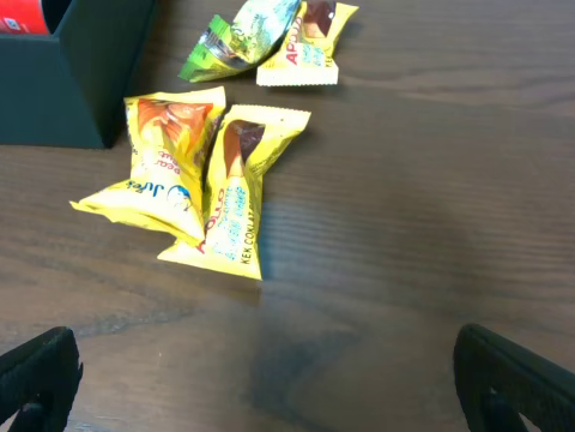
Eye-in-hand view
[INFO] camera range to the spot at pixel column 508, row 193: 10 inches
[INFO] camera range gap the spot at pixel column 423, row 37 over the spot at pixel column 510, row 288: 4 inches
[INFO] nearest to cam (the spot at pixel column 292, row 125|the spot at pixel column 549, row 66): the spot at pixel column 292, row 125
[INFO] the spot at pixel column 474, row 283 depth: 8 inches
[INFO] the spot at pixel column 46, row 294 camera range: 7 inches
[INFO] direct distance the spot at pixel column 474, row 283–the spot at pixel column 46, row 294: 9 inches
